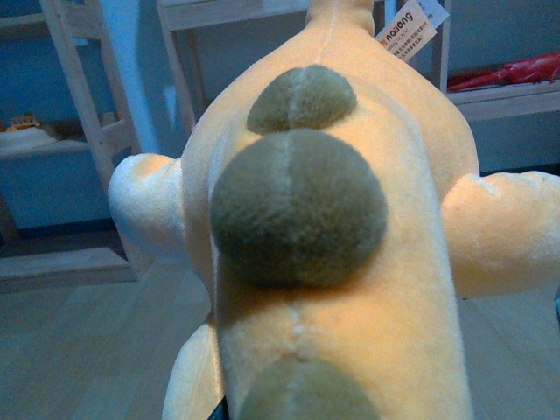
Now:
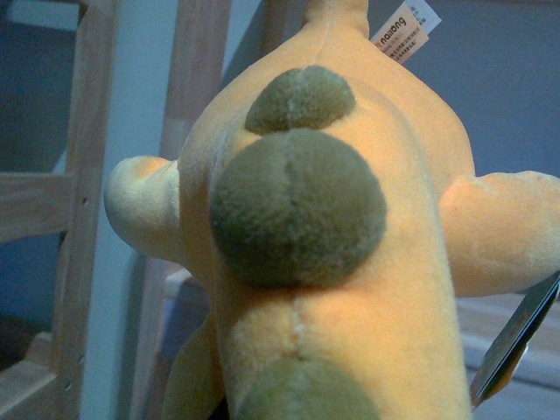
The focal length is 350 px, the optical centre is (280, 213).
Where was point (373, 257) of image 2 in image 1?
moved
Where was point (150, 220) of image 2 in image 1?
moved
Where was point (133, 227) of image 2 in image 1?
moved
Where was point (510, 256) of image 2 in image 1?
moved
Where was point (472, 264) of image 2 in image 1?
moved
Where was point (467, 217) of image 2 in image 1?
moved
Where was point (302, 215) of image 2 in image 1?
moved
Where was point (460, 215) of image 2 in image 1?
moved
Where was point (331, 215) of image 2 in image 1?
moved
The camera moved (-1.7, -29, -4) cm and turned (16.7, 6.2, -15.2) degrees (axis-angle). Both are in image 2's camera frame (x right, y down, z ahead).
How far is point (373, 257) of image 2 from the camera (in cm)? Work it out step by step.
Same point in image 1: it moved, so can't triangulate
Depth ≈ 6.0 cm
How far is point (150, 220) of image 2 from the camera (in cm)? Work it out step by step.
Same point in image 1: it moved, so can't triangulate
Depth ≈ 13.0 cm
